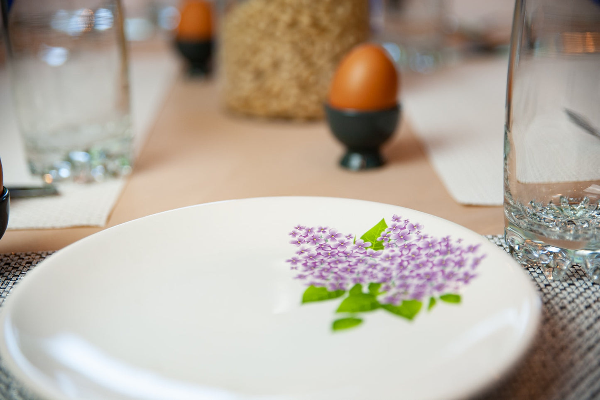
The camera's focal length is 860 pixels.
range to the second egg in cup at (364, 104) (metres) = 0.568
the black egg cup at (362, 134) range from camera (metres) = 0.573
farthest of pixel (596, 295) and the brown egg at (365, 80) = brown egg at (365, 80)
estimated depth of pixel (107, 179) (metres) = 0.570
